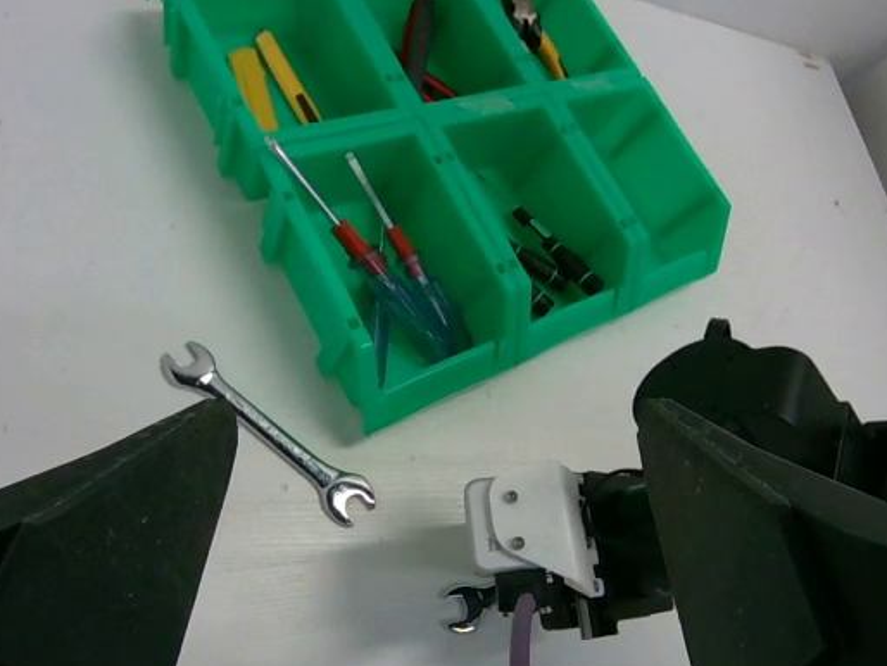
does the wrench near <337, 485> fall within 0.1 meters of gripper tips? no
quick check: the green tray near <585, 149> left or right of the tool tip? Right, that's it.
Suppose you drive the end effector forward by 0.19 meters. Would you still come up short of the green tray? yes
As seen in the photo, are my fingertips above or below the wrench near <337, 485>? In the photo, the fingertips are above the wrench near <337, 485>.
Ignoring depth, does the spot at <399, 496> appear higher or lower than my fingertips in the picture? The spot at <399, 496> is lower in the picture.
